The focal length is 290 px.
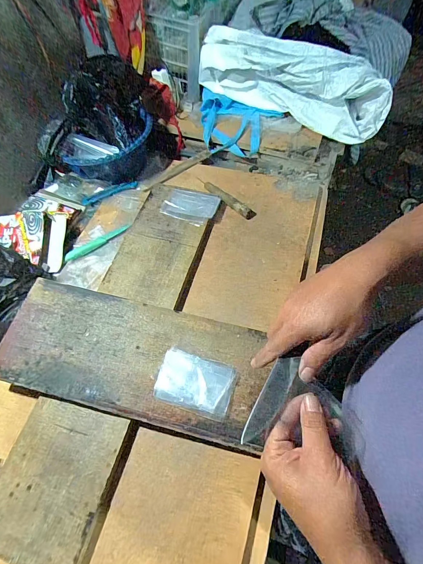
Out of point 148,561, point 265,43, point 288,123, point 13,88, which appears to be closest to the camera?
point 148,561

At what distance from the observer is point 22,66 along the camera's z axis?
1.979 ft

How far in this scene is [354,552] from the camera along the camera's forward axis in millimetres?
227

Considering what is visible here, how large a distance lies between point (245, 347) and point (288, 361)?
16.5cm

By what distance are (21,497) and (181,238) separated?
0.496 metres

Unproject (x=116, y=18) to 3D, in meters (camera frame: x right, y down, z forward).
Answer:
(-0.220, -0.609, 0.664)

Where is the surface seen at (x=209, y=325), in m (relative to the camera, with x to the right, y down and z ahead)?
(-0.004, 0.075, 0.513)

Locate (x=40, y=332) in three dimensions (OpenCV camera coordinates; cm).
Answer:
(-29.0, 8.6, 49.6)

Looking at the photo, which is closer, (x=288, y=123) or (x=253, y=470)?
(x=253, y=470)

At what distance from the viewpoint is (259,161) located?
0.774 metres

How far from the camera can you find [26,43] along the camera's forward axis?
59.0 cm

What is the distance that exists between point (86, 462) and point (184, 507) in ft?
0.517

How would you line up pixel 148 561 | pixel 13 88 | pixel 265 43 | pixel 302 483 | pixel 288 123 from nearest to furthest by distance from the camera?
pixel 302 483 < pixel 148 561 < pixel 13 88 < pixel 265 43 < pixel 288 123

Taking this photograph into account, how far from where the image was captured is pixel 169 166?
0.776 metres

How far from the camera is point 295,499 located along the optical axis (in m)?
0.256

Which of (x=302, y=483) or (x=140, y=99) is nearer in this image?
(x=302, y=483)

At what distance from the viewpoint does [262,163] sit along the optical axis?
0.775m

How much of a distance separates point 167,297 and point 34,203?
1.383 feet

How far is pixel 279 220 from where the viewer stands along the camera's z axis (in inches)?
26.25

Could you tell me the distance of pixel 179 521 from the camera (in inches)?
16.35

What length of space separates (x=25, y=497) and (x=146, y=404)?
0.205m

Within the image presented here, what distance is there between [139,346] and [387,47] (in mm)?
1060
